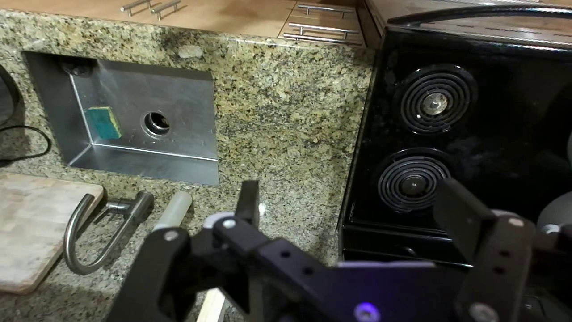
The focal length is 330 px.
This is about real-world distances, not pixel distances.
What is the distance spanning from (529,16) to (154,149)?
115.9cm

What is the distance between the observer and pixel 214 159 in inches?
46.99

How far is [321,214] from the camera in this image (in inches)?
41.76

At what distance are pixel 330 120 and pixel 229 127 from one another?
0.913ft

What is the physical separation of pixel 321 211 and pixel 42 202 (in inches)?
36.17

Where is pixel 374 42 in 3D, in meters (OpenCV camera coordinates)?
(0.201, -0.277, 0.762)

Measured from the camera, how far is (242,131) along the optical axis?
914 millimetres

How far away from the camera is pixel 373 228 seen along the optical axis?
0.980m

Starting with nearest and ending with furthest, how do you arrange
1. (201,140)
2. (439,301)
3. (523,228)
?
(439,301), (523,228), (201,140)

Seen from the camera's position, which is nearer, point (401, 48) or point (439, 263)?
point (401, 48)

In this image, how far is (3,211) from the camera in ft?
3.426

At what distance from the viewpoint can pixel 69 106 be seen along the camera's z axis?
1.079 meters

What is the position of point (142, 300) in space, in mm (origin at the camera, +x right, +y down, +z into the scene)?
(-36, 34, 81)

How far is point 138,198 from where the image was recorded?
1113 millimetres

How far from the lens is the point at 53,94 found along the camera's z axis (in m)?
1.006

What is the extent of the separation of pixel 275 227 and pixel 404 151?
516 mm

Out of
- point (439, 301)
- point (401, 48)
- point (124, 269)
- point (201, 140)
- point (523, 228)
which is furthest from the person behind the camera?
point (201, 140)

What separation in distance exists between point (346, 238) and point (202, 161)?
58.0cm

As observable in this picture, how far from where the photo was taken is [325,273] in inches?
3.36

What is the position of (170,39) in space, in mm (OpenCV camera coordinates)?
(-282, -295, 789)

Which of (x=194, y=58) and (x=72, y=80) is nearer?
(x=194, y=58)

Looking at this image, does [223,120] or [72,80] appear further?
[72,80]

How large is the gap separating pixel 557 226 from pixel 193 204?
104.1cm
